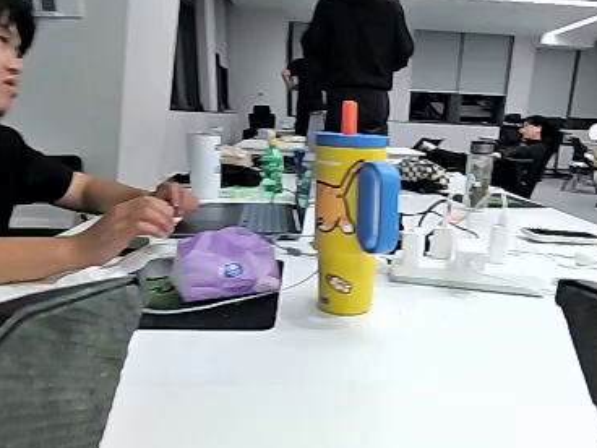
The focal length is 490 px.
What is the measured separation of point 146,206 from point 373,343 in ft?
1.262

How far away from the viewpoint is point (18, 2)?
889mm

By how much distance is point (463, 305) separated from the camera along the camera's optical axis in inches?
23.84

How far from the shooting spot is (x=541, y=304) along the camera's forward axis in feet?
2.012

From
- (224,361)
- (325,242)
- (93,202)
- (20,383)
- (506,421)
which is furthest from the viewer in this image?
(93,202)

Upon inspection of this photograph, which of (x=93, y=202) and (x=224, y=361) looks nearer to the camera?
(x=224, y=361)

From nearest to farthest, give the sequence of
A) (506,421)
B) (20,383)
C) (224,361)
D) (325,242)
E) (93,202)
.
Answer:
(20,383) → (506,421) → (224,361) → (325,242) → (93,202)

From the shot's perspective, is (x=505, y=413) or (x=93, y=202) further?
(x=93, y=202)

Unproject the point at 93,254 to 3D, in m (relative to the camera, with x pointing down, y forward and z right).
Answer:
(0.042, 0.683, -0.271)

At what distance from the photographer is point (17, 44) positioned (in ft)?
2.888

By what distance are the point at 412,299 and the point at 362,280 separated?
0.339 ft

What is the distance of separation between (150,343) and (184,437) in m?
0.169

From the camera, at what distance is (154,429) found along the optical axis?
0.358 meters

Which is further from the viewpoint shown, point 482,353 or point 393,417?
point 482,353

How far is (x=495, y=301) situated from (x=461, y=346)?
0.166 meters

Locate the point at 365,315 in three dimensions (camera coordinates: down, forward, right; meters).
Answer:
(0.110, 0.572, 0.080)

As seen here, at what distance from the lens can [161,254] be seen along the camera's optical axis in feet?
2.422

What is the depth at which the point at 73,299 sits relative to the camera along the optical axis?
77 millimetres

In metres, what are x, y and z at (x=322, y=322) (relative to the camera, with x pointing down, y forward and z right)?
(0.113, 0.556, 0.027)

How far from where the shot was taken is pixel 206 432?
0.353m

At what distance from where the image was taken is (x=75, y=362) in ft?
0.251

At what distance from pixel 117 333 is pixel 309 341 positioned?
43.3 centimetres

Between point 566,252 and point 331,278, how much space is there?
0.544 metres
